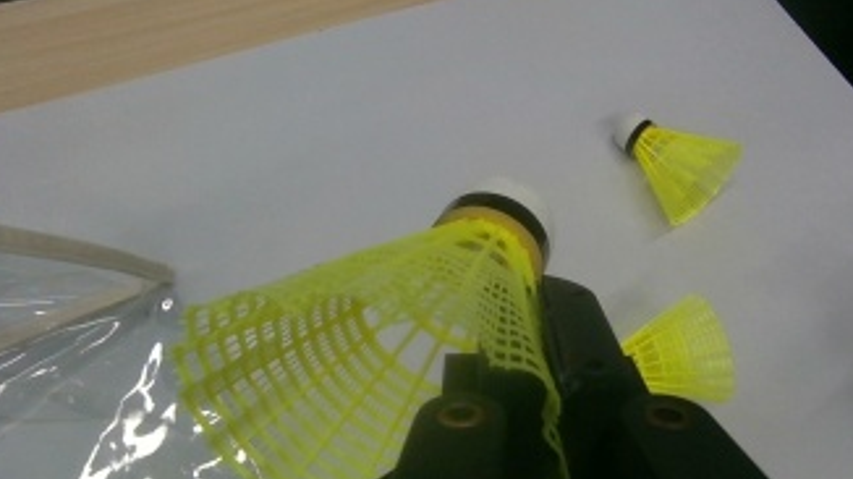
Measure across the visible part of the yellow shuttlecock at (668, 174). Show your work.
Actual span ~ 4.9 cm
Endpoints: (660, 206), (680, 133)
Apparent span = sqrt((680 - 660)**2 + (206 - 133)**2) = 76 px
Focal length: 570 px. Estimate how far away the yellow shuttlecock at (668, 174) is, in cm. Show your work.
Depth = focal length * actual span / apparent span = 570 * 4.9 / 76 = 36.8 cm
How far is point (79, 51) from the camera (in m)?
0.36
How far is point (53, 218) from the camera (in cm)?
30.3
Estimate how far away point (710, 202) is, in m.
0.41
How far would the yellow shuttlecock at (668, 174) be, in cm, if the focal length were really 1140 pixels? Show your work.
Depth = focal length * actual span / apparent span = 1140 * 4.9 / 76 = 73.5 cm
